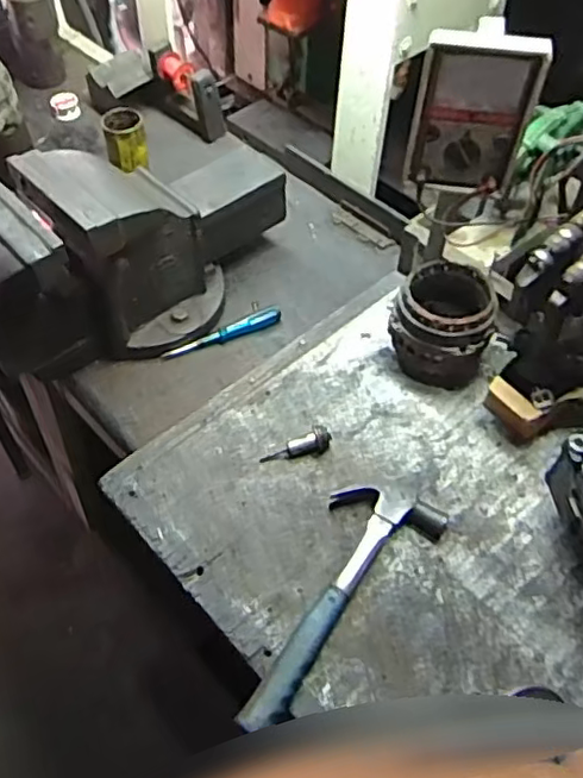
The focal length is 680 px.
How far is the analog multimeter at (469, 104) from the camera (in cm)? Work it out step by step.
Opposite edges: (496, 17), (462, 187)
Real size across the line of sight ~ 19.8 cm
Apparent size = sqrt((496 - 462)**2 + (187 - 17)**2) = 173 px
Depth = focal length * real size / apparent size = 680 * 19.8 / 173 = 77.8 cm
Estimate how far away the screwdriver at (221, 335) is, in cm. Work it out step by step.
Opposite edges: (163, 359), (281, 312)
Real size across the line of sight ~ 19.8 cm
Apparent size = sqrt((281 - 163)**2 + (359 - 312)**2) = 127 px
Depth = focal length * real size / apparent size = 680 * 19.8 / 127 = 106.0 cm
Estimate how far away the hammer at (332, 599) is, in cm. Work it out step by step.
Opposite edges: (427, 502), (240, 726)
Real size across the line of sight ~ 32.7 cm
Apparent size = sqrt((427 - 240)**2 + (726 - 502)**2) = 292 px
Depth = focal length * real size / apparent size = 680 * 32.7 / 292 = 76.2 cm
